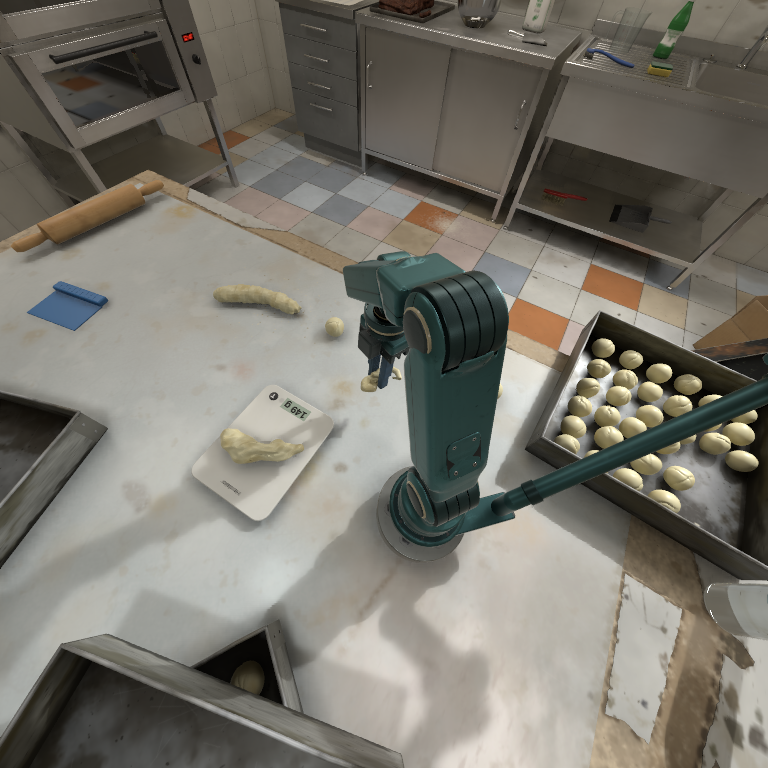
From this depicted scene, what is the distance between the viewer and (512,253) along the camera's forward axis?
221.3cm

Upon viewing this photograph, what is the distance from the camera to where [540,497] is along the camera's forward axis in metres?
0.42

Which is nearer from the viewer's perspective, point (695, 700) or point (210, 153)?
point (695, 700)

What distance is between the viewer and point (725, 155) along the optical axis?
1.53 meters

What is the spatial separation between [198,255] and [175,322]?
0.792 feet

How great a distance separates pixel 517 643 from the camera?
47.2cm

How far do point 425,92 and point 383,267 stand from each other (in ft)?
8.17

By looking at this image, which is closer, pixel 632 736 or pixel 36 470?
pixel 632 736

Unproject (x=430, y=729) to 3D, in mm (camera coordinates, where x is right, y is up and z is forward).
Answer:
(62, -457, 421)

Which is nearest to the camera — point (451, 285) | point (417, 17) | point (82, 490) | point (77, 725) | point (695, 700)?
point (451, 285)

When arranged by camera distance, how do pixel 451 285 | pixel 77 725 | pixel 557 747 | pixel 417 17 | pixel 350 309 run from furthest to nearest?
pixel 417 17 → pixel 350 309 → pixel 557 747 → pixel 77 725 → pixel 451 285

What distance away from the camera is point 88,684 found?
373 mm

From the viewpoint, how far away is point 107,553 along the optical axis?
506 millimetres

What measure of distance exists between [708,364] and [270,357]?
0.95 metres

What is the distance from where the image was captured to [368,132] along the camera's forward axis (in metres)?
2.37

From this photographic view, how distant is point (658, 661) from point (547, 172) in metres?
2.92

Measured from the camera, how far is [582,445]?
636 mm

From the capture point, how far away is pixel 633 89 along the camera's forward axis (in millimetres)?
1528

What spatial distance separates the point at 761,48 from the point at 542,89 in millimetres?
969

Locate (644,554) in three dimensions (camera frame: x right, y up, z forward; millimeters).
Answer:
(444, -291, 543)

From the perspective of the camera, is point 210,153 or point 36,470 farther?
point 210,153

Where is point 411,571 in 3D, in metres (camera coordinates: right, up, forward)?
(0.044, -0.302, 0.513)

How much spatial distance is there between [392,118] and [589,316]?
6.192 feet
